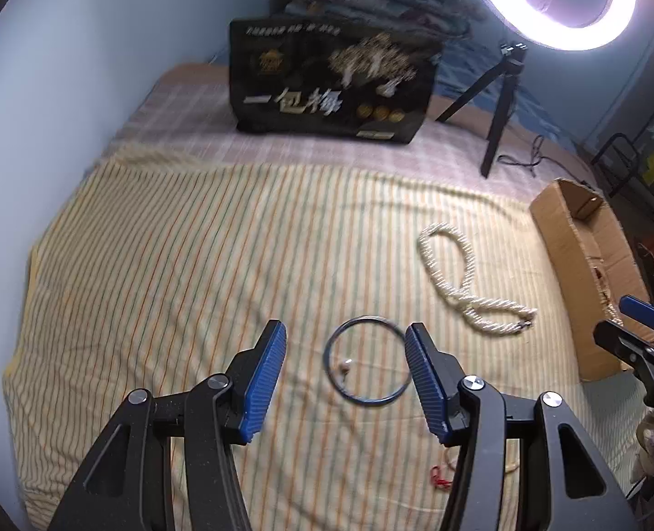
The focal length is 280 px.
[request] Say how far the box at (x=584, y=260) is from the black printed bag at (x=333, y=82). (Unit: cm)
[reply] 34.5
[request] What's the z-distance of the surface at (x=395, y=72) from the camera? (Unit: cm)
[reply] 25.7
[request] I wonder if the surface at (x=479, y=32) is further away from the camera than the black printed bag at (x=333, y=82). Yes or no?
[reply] yes
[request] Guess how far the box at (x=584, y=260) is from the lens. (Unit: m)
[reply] 0.212
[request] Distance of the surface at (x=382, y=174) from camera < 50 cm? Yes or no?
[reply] yes
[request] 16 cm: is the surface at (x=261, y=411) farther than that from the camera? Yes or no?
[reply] no
